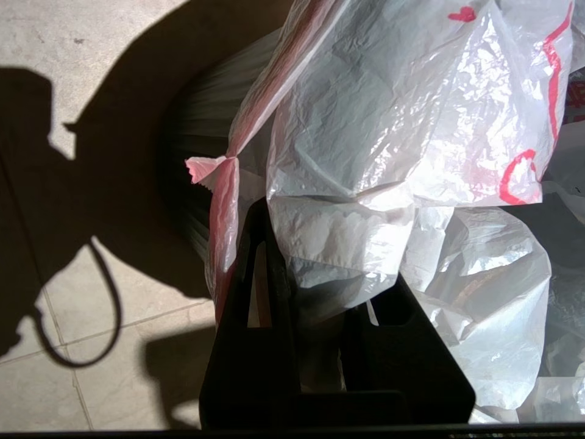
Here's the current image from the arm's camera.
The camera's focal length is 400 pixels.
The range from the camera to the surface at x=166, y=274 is 39 centimeters.
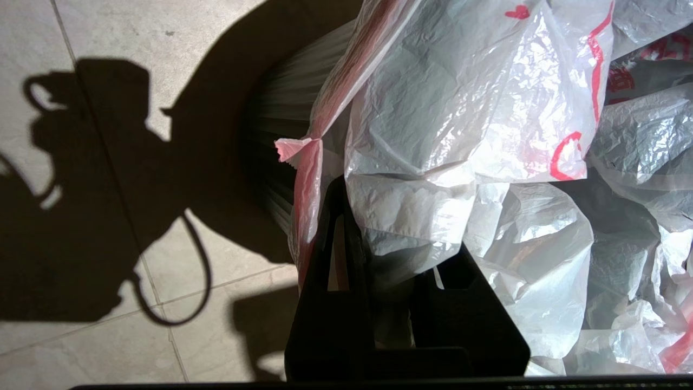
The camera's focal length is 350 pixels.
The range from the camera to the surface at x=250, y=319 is 42 centimeters.
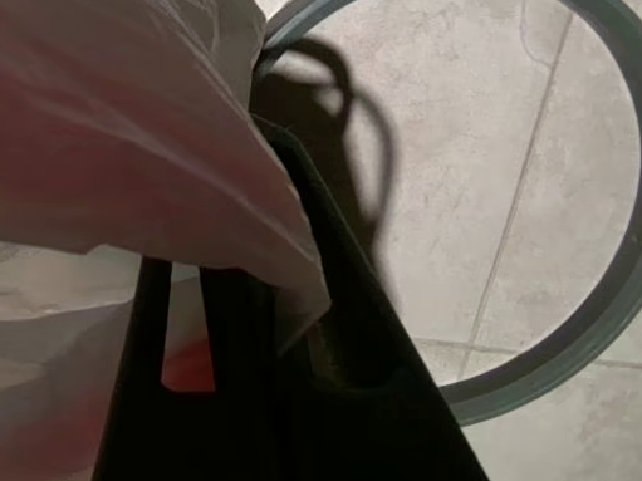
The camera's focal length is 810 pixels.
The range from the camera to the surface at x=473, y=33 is 41 centimeters.
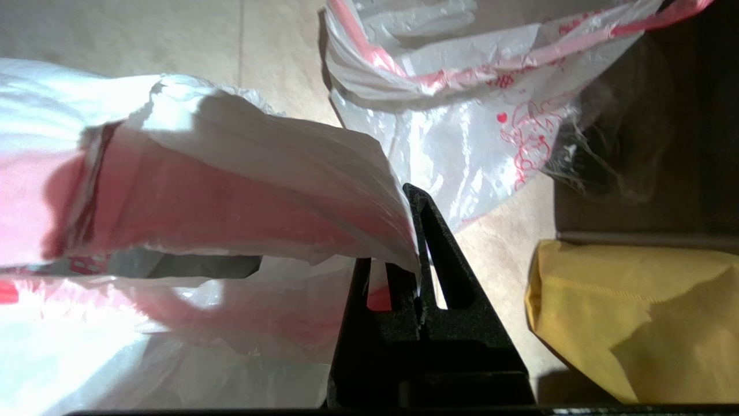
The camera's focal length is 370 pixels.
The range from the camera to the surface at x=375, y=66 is 42 centimeters.
